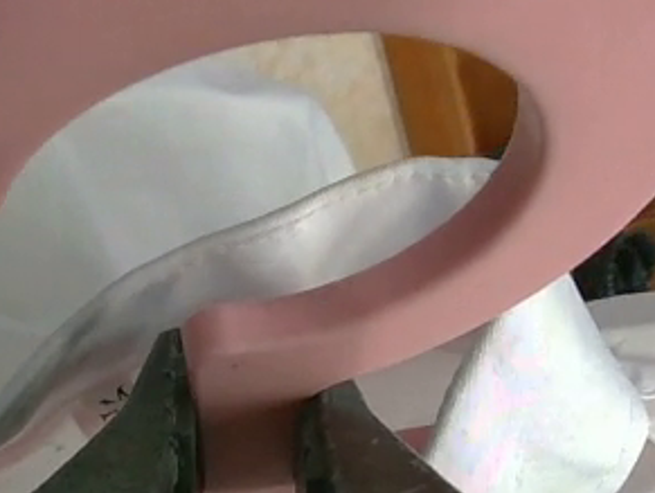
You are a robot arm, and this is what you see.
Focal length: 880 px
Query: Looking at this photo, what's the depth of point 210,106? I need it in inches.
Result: 19.3
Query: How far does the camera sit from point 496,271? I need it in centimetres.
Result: 10.9
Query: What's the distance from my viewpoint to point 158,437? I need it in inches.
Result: 3.9
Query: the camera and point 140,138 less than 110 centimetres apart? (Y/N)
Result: Y
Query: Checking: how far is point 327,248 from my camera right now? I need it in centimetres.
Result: 14.0
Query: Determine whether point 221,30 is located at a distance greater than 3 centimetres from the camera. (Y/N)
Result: Y
